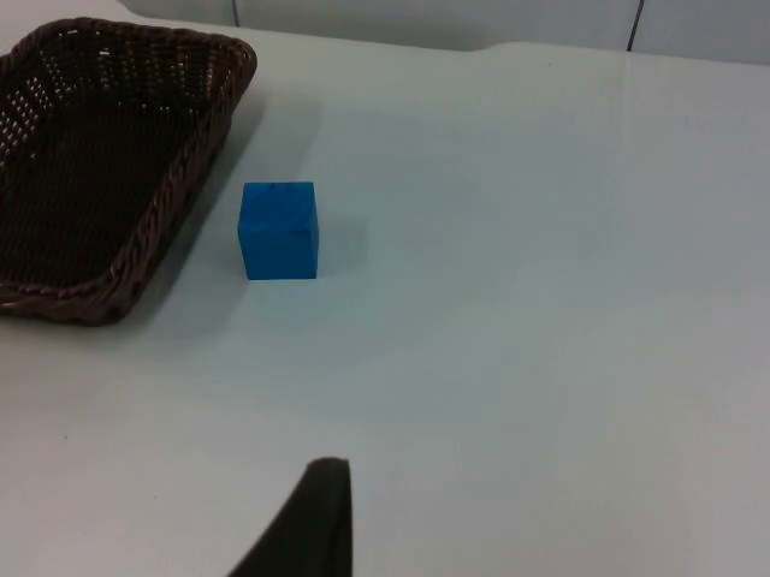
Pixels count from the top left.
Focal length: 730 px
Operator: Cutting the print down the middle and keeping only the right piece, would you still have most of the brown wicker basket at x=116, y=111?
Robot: No.
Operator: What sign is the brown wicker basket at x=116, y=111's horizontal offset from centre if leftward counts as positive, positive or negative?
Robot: Positive.
